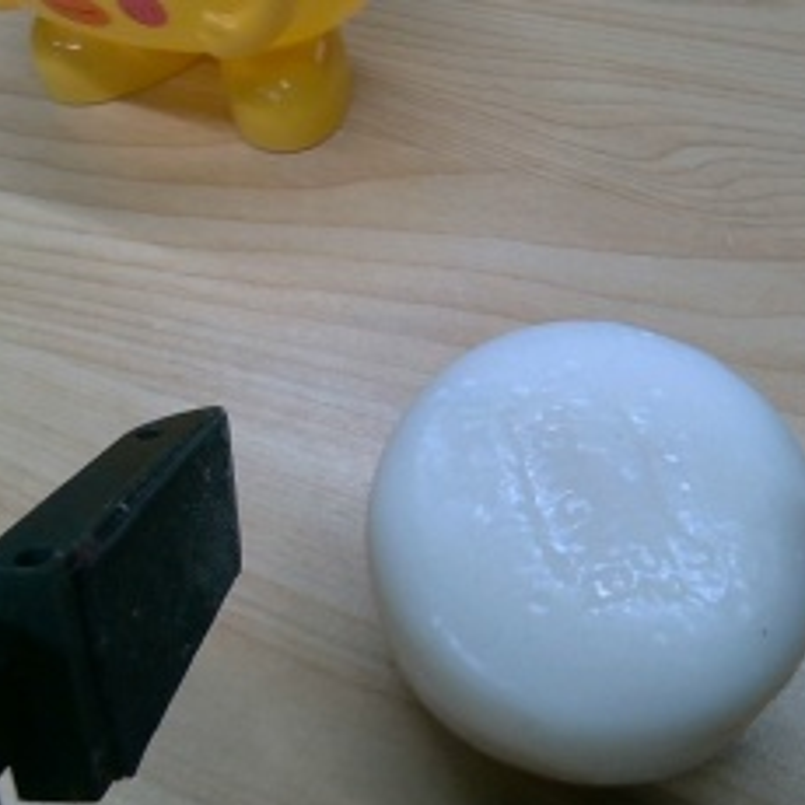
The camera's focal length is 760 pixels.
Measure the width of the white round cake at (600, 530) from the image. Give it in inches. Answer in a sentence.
Edge to edge, the white round cake at (600, 530) spans 2.4 in.
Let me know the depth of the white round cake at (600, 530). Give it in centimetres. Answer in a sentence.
The white round cake at (600, 530) has a depth from the camera of 10.0 cm.
